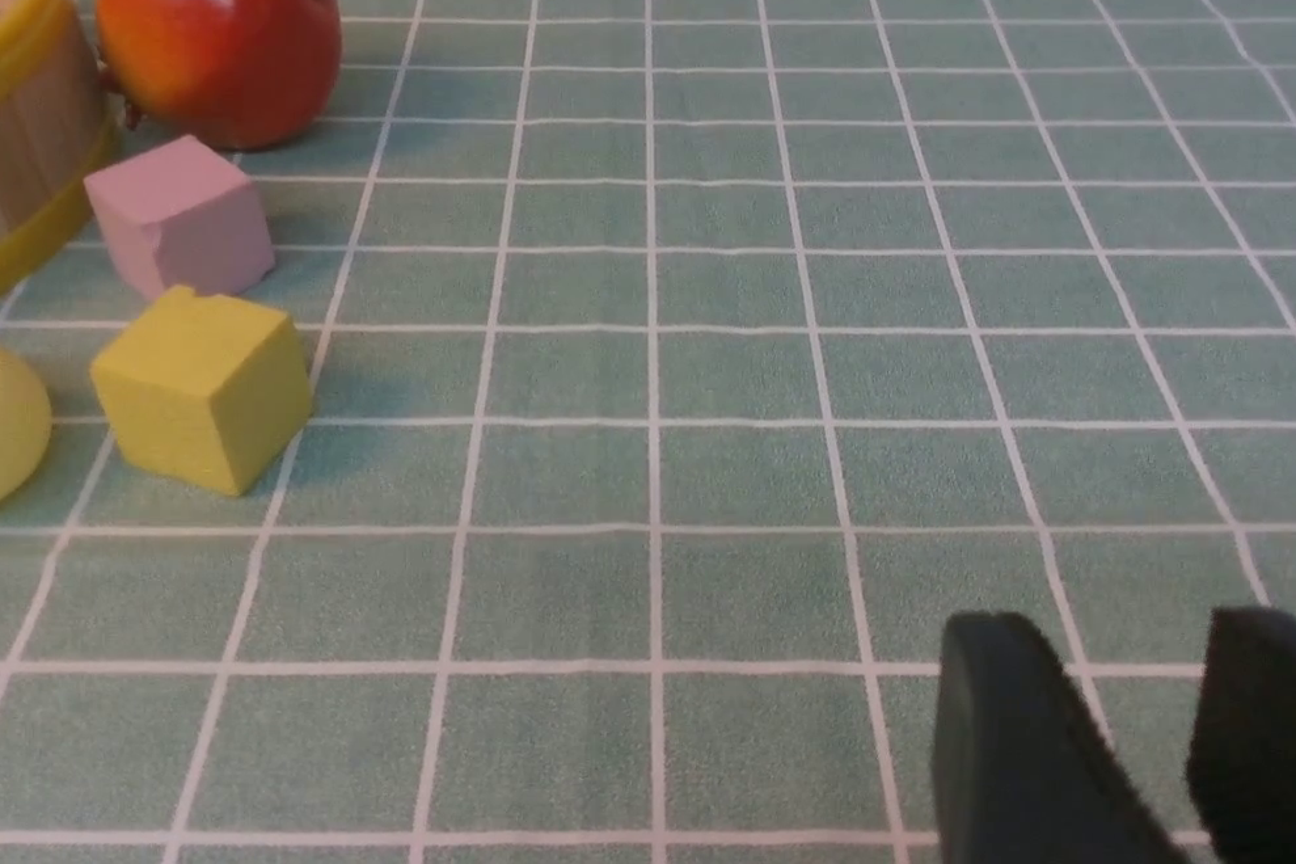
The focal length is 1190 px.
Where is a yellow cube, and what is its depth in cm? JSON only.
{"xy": [198, 376], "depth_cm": 28.9}
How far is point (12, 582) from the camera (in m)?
0.289
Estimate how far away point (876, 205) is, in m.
0.405
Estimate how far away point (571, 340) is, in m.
0.354
